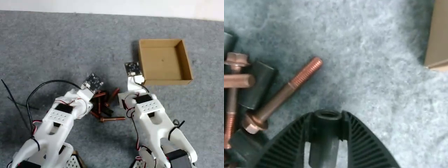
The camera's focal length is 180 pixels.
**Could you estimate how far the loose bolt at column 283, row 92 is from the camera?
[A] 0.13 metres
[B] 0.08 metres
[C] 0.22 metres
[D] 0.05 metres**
[A] 0.13 metres

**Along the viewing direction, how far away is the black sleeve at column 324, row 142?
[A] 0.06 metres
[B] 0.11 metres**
[B] 0.11 metres

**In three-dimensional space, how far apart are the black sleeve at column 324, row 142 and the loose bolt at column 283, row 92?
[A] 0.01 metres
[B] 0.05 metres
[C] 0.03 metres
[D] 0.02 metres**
[B] 0.05 metres

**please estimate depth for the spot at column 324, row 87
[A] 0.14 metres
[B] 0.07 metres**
[A] 0.14 metres

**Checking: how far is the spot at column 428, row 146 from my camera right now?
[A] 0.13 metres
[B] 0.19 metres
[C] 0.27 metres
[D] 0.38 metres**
[A] 0.13 metres

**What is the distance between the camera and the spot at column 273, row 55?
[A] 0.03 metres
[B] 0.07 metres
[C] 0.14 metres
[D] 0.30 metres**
[C] 0.14 metres

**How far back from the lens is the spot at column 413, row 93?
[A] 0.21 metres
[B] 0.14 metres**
[B] 0.14 metres

